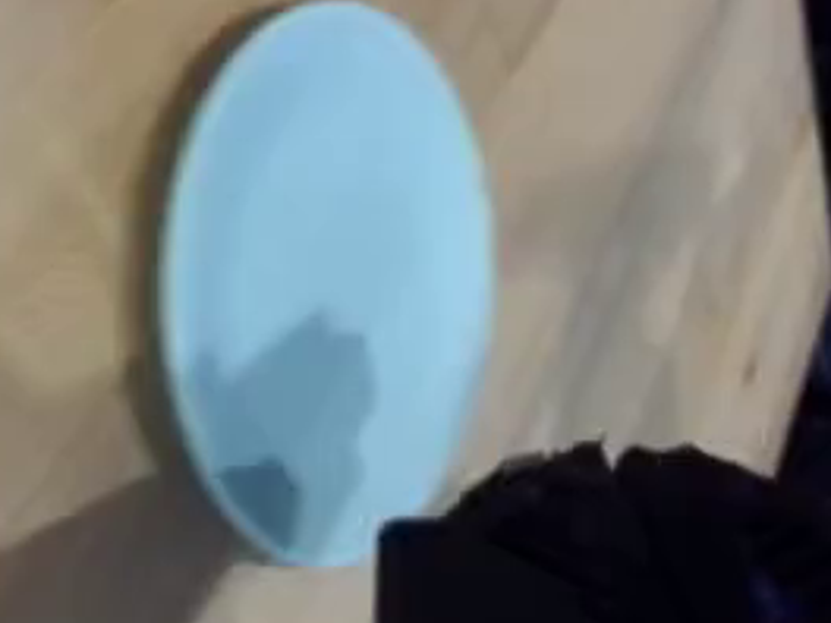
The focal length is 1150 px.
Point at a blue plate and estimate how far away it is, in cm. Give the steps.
Location: (328, 231)
Endpoints: (327, 1), (327, 564)
Span in the image = 564 − 1 = 563 px
True span ≈ 11.3 cm
Depth = focal length × true span / span in the image = 1150 × 11.3 / 563 = 23.1 cm
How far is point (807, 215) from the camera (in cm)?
58.5
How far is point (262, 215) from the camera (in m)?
0.215
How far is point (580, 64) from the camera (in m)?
0.341
